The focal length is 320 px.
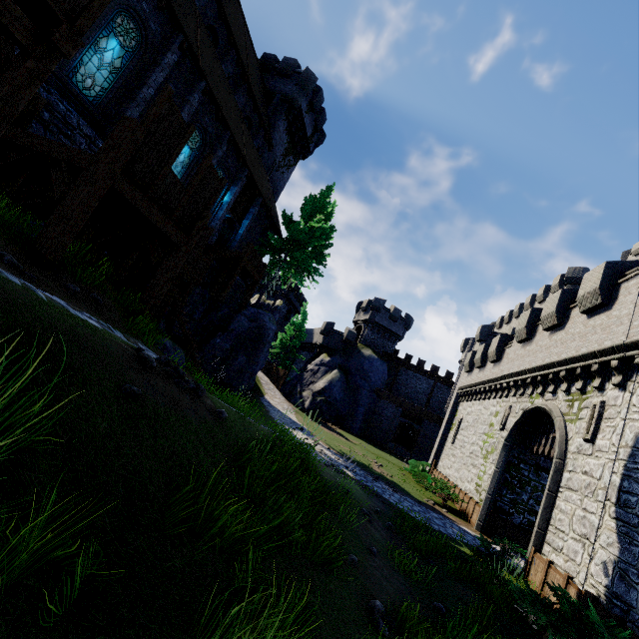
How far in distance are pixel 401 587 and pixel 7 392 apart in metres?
7.40

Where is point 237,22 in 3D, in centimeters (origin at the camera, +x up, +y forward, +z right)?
(2009, 2161, -557)

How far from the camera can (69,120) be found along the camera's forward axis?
1103cm

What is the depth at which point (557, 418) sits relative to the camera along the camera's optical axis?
1291cm

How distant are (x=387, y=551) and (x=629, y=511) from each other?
6721 millimetres

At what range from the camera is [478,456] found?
19.8 meters

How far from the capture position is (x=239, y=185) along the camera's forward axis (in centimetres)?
2106

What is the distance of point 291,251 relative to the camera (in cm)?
2581

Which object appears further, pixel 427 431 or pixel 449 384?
pixel 449 384

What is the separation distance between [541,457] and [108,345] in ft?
65.0

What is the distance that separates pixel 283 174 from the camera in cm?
3234

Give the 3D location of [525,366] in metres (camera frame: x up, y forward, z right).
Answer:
(-2.54, 17.11, 11.04)

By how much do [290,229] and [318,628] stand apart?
2540cm

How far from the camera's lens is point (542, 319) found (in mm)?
16281

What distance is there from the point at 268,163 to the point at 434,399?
35.5 meters

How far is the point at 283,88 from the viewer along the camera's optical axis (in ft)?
95.3

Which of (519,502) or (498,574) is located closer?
(498,574)

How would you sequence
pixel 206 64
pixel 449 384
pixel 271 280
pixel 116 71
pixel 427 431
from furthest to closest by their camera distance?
pixel 449 384, pixel 427 431, pixel 271 280, pixel 206 64, pixel 116 71

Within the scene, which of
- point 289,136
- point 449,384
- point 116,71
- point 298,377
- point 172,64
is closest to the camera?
point 116,71

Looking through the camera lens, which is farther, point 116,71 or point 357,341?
point 357,341

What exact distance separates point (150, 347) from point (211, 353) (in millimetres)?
13181

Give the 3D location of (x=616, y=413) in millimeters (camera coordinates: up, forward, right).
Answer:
(-3041, 10297, 9573)

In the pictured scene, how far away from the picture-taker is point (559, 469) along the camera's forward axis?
11.7m
